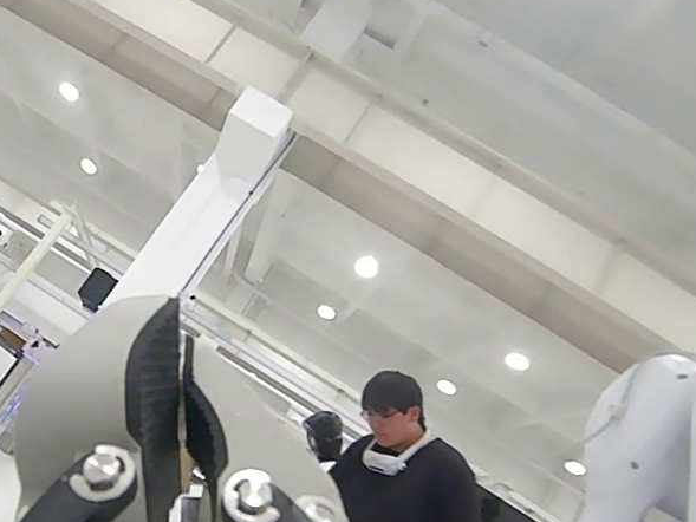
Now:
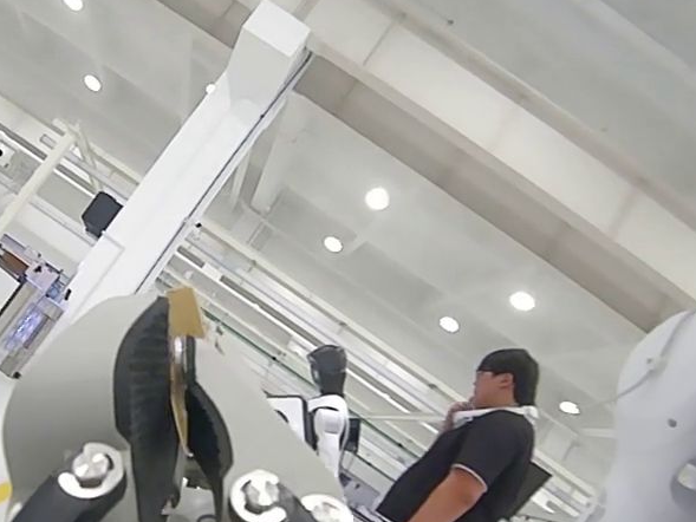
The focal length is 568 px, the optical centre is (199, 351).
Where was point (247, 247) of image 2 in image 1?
[242, 317]
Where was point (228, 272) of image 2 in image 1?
[224, 342]
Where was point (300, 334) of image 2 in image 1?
[297, 401]
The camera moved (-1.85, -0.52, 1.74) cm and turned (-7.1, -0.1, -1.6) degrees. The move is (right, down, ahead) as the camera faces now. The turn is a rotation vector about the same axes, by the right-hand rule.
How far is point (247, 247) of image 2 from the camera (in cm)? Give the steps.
In image 1: (242, 317)
Lens distortion: small
Corrected for the turn = (242, 317) rotated by (7.1, 0.1, 1.6) degrees = (246, 247)
Parallax in x = 246 − 247 = -1 px, too small to triangulate
Estimated depth ≈ 618.1 cm
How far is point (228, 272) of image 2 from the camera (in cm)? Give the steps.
In image 1: (224, 342)
Lens distortion: small
Corrected for the turn = (224, 342) rotated by (7.1, 0.1, 1.6) degrees = (226, 272)
Parallax in x = 226 − 228 = -2 px, too small to triangulate
Estimated depth ≈ 621.9 cm
